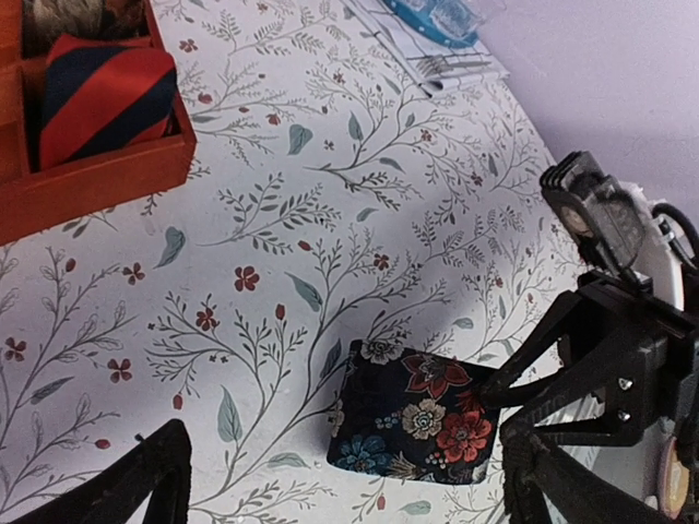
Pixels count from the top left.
The camera is separated from point (344, 261) by 26.3 cm.
In this image, the depth of point (619, 157) is roughly 49.4 cm.
In camera coordinates, point (439, 384) has a depth of 18.5 cm.
From the viewpoint of this photo, point (314, 460) is 20.4 cm away.
Along the camera's viewing axis, point (89, 116) is 12.9 cm out.
